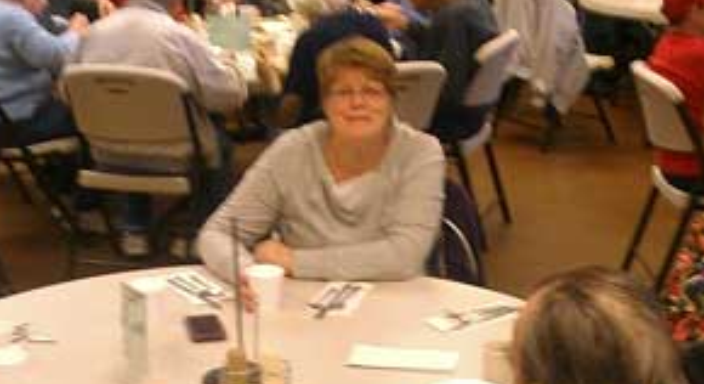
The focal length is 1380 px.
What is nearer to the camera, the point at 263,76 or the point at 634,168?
the point at 263,76

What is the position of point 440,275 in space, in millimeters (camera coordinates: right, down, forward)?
(219, 207, 3408)

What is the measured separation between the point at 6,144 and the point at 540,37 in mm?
2868

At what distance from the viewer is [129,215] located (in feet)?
17.8

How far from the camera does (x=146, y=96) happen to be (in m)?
4.65

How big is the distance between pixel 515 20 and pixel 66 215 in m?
2.71

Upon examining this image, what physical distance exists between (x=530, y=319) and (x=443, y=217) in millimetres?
1681

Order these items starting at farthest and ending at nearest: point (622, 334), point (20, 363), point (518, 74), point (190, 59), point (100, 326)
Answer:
point (518, 74) > point (190, 59) > point (100, 326) > point (20, 363) > point (622, 334)

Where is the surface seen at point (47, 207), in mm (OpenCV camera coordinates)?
(-1355, 70, 6144)

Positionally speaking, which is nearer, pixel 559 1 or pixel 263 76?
pixel 263 76

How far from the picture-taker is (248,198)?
10.6 ft

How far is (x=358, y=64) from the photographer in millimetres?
3239

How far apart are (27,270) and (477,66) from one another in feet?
6.27

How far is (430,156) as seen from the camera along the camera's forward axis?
10.7 feet

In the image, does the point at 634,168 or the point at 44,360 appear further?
the point at 634,168

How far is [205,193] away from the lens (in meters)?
5.02

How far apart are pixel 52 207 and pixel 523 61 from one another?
2451 millimetres

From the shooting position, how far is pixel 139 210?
5426 mm

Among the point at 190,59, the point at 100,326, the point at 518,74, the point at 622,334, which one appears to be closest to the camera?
the point at 622,334

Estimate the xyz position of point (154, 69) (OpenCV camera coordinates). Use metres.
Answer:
(-0.68, -0.42, 4.74)

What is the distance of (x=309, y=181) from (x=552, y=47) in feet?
12.6

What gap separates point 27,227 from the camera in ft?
19.4

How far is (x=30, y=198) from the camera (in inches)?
247
